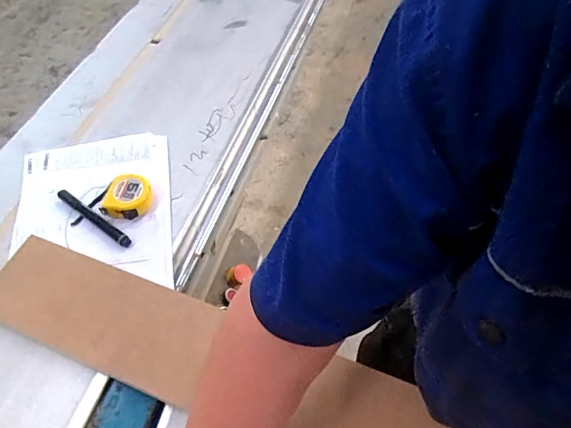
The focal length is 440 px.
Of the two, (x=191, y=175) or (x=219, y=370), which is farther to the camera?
(x=191, y=175)

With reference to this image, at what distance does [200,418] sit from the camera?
1.163 ft

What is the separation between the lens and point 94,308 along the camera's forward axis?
51.6cm

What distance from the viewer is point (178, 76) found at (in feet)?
2.723

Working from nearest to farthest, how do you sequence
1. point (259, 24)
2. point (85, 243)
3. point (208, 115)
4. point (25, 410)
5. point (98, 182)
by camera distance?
point (25, 410)
point (85, 243)
point (98, 182)
point (208, 115)
point (259, 24)

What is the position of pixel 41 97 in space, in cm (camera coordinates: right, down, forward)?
(-136.6, -65.5, 234.0)

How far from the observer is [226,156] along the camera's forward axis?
2.316ft

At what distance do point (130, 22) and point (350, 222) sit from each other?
0.893m

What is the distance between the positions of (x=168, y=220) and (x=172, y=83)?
0.330 meters

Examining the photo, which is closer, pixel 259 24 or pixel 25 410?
pixel 25 410

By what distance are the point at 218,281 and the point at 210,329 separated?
0.373 m

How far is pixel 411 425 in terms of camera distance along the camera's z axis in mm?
470

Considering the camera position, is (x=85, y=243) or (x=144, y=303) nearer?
(x=144, y=303)

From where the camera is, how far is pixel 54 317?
509 millimetres

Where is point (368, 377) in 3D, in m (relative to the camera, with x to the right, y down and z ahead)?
(0.088, 0.177, 0.495)

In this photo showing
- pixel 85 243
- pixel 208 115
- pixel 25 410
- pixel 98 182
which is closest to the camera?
pixel 25 410

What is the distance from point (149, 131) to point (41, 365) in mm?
408

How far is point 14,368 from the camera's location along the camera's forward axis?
499 mm

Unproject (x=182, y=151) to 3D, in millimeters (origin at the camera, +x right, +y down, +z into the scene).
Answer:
(-168, -102, 707)

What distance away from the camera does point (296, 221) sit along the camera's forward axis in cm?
29.5

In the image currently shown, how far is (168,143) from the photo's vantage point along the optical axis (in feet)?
2.349

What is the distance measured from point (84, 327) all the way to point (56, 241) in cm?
15.8

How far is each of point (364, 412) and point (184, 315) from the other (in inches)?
8.94
